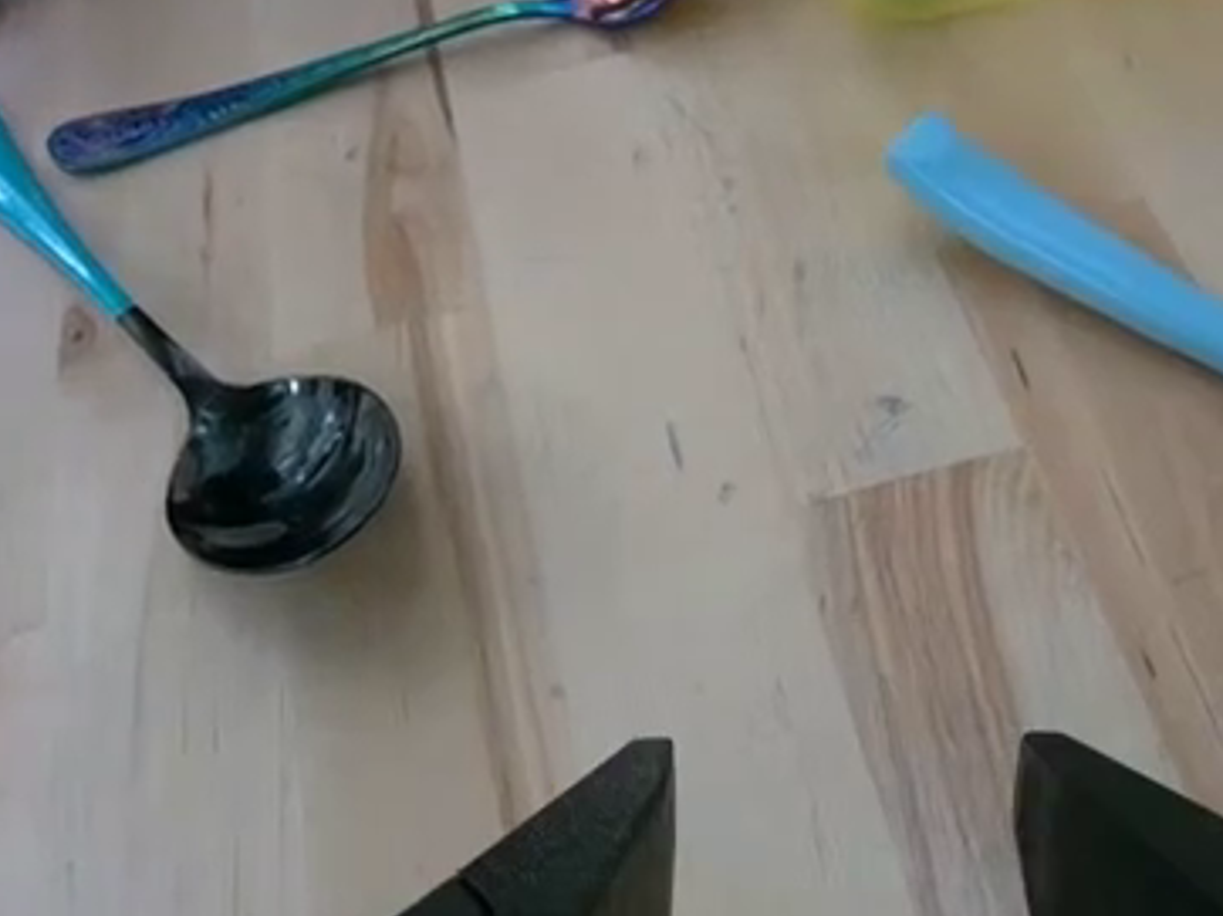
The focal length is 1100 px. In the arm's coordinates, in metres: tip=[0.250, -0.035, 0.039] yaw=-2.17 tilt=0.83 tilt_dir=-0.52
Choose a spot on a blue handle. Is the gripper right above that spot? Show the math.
Blue handle: pixel (967, 187)
Spot straight below the gripper: (854, 898)
Offset right in the picture ≈ 0.027 m
Offset up in the picture ≈ 0.125 m
Picture right, in the arm's axes = (cos(yaw), sin(yaw)) = (cos(-2.17), sin(-2.17)) = (-0.564, -0.826)
Picture up, in the arm's axes = (-sin(yaw), cos(yaw)) = (0.826, -0.564)
Move = offset right · picture right + offset up · picture up = 0.027 · (-0.564, -0.826) + 0.125 · (0.826, -0.564) = (0.088, -0.093) m
Target = tip + move = (0.250, -0.035) + (0.088, -0.093) = (0.338, -0.128) m
Length of the move = √(0.088² + (-0.093)²) = 0.128 m
Lined up (within 0.02 m)? 0.128 ≥ 0.02, so no
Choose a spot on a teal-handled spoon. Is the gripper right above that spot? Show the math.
Teal-handled spoon: pixel (292, 444)
Spot straight below the gripper: (854, 898)
Offset right in the picture ≈ -0.091 m
Offset up in the picture ≈ 0.073 m
Picture right, in the arm's axes = (cos(yaw), sin(yaw)) = (cos(-2.17), sin(-2.17)) = (-0.564, -0.826)
Picture up, in the arm's axes = (-sin(yaw), cos(yaw)) = (0.826, -0.564)
Move = offset right · picture right + offset up · picture up = -0.091 · (-0.564, -0.826) + 0.073 · (0.826, -0.564) = (0.112, 0.034) m
Target = tip + move = (0.250, -0.035) + (0.112, 0.034) = (0.362, -0.001) m
Length of the move = √(0.112² + 0.034²) = 0.117 m
Lined up (within 0.02 m)? 0.117 ≥ 0.02, so no
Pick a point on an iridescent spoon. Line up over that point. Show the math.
Iridescent spoon: pixel (106, 140)
Spot straight below the gripper: (854, 898)
Offset right in the picture ≈ -0.161 m
Offset up in the picture ≈ 0.171 m
Picture right, in the arm's axes = (cos(yaw), sin(yaw)) = (cos(-2.17), sin(-2.17)) = (-0.564, -0.826)
Picture up, in the arm's axes = (-sin(yaw), cos(yaw)) = (0.826, -0.564)
Move = offset right · picture right + offset up · picture up = -0.161 · (-0.564, -0.826) + 0.171 · (0.826, -0.564) = (0.232, 0.037) m
Target = tip + move = (0.250, -0.035) + (0.232, 0.037) = (0.482, 0.002) m
Length of the move = √(0.232² + 0.037²) = 0.235 m
Lined up to begin with (within 0.02 m)? 0.235 ≥ 0.02, so no
